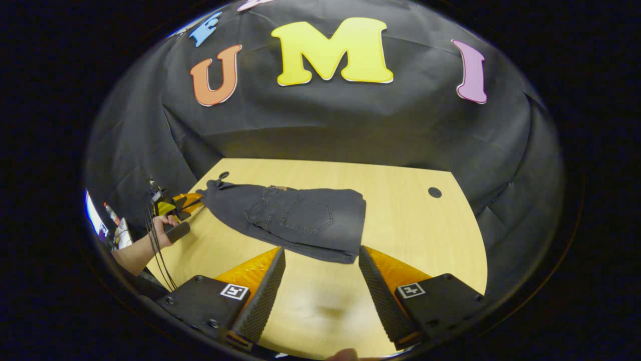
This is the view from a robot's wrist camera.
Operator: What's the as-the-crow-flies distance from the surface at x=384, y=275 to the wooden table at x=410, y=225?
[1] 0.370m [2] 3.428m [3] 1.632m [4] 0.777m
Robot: 1
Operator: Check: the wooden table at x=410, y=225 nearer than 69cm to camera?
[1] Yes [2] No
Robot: 1
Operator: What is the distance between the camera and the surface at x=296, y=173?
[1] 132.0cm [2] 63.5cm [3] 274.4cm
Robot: 2
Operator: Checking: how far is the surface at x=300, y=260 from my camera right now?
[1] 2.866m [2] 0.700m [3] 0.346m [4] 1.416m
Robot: 3
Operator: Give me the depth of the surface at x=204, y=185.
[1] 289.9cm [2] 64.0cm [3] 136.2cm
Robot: 2
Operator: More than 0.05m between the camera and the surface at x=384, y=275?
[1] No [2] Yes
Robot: 2
